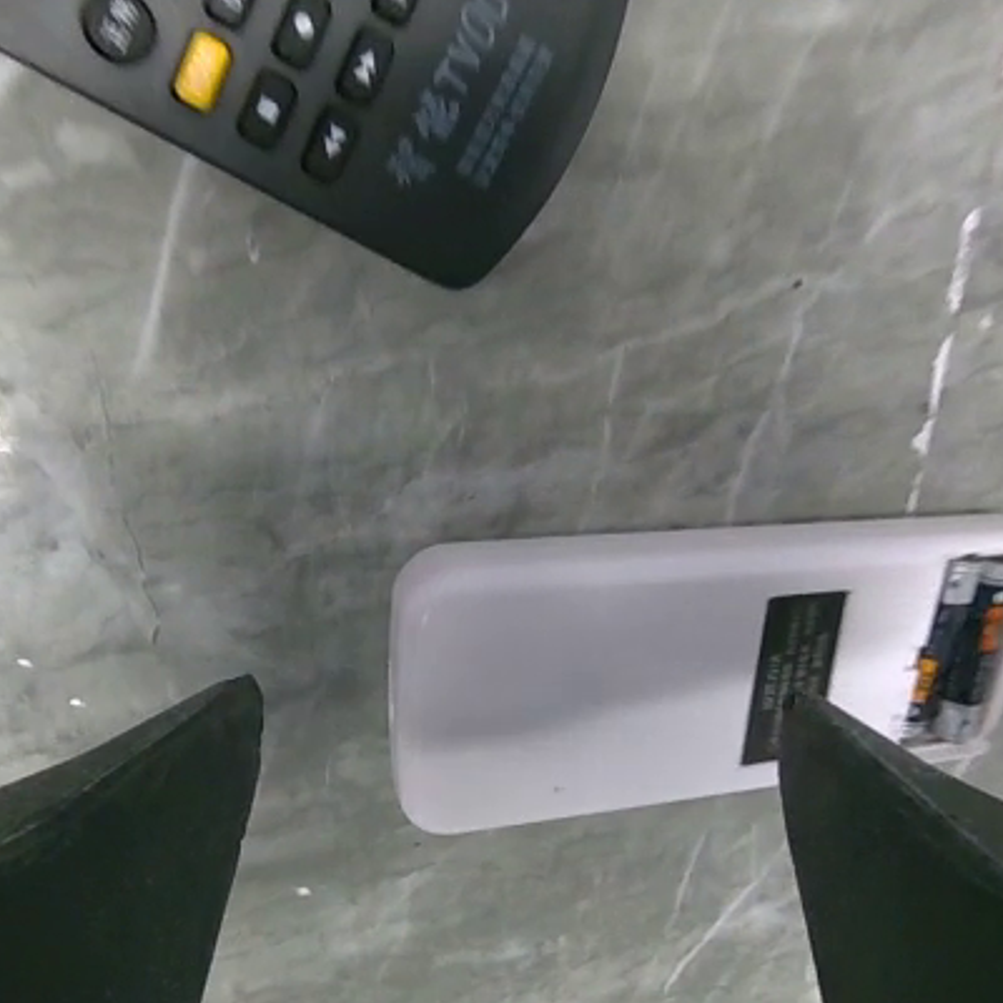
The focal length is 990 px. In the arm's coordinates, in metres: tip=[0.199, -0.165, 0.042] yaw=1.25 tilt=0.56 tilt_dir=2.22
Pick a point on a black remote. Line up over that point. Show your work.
Black remote: at (414, 114)
Where the gripper would land: (485, 650)
Error right in the image ≈ -0.010 m
Error up in the image ≈ 0.082 m
Image right, in the arm's axes = (cos(yaw), sin(yaw)) = (cos(1.25), sin(1.25)) = (0.315, 0.949)
Image up, in the arm's axes = (-sin(yaw), cos(yaw)) = (-0.949, 0.315)
Move = error right · image right + error up · image up = -0.010 · (0.315, 0.949) + 0.082 · (-0.949, 0.315) = (-0.081, 0.016) m
New position = tip + move = (0.199, -0.165) + (-0.081, 0.016) = (0.118, -0.149) m
Distance to move = √((-0.081)² + 0.016²) = 0.083 m
Lined up before moving (within 0.02 m)? 0.083 ≥ 0.02, so no
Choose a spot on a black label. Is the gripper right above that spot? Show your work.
Black label: at (803, 623)
Where the gripper would land: (485, 650)
Error right in the image ≈ 0.059 m
Error up in the image ≈ -0.001 m
Image right, in the arm's axes = (cos(yaw), sin(yaw)) = (cos(1.25), sin(1.25)) = (0.315, 0.949)
Image up, in the arm's axes = (-sin(yaw), cos(yaw)) = (-0.949, 0.315)
Move = error right · image right + error up · image up = 0.059 · (0.315, 0.949) + (-0.001) · (-0.949, 0.315) = (0.020, 0.056) m
New position = tip + move = (0.199, -0.165) + (0.020, 0.056) = (0.219, -0.109) m
Distance to move = √(0.020² + 0.056²) = 0.059 m
Lined up (within 0.02 m)? 0.059 ≥ 0.02, so no
